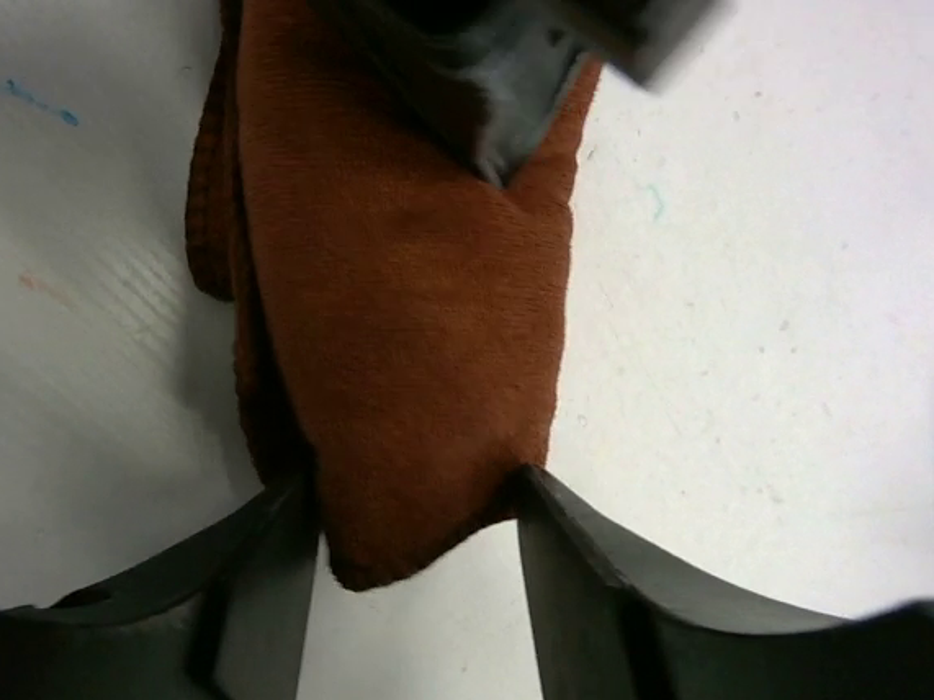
How far are the gripper fingertips from the rust-brown towel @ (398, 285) in m? Answer in JSON. Answer: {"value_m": 0.049}
